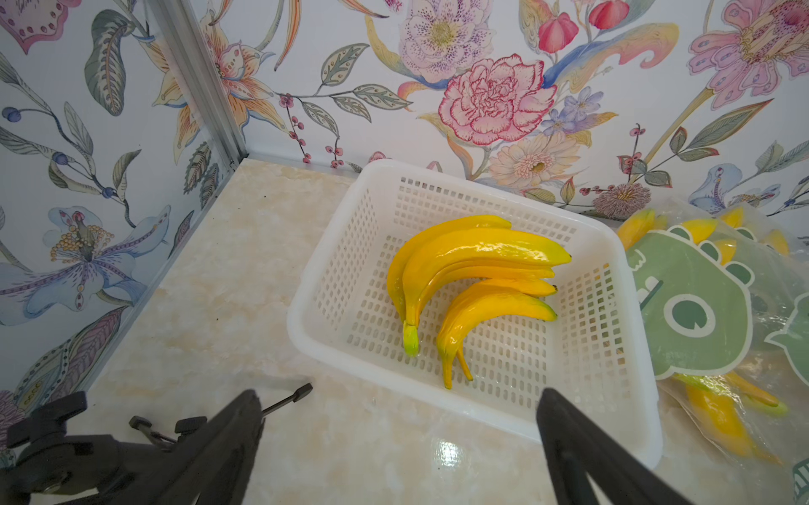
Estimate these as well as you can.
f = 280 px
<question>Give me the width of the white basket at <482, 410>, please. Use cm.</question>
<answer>Approximately 35.3 cm.</answer>
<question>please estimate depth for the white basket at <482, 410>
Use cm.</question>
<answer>Approximately 24.1 cm.</answer>
